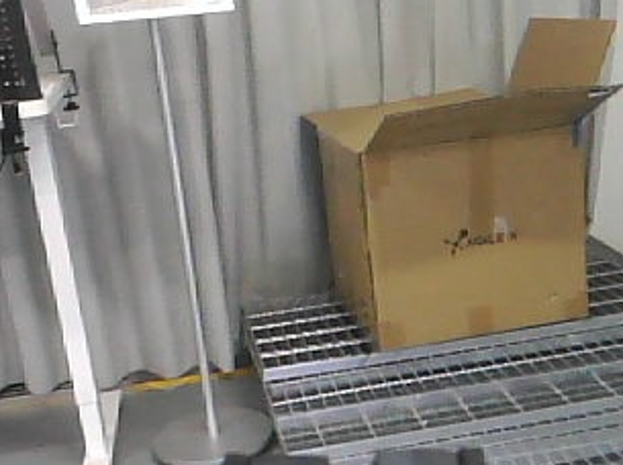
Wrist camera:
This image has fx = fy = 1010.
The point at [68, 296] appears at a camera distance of 2.11 metres.
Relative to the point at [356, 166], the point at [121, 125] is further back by 0.40 metres.
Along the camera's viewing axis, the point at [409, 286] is 2.12 metres out.
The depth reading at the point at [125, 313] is 2.63 metres.
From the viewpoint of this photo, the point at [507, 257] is 2.15 metres away.
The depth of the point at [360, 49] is 2.63 metres.
